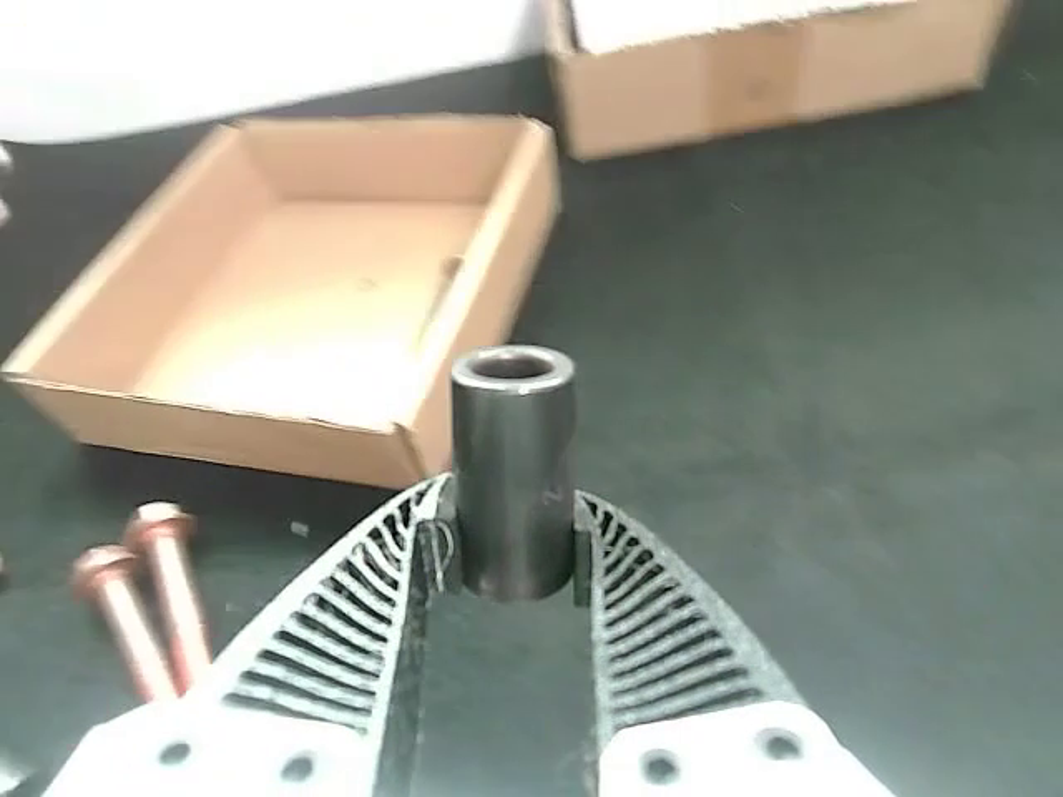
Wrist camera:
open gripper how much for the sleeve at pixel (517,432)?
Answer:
about 1.8 cm
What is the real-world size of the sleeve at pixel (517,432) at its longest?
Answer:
about 4.1 cm
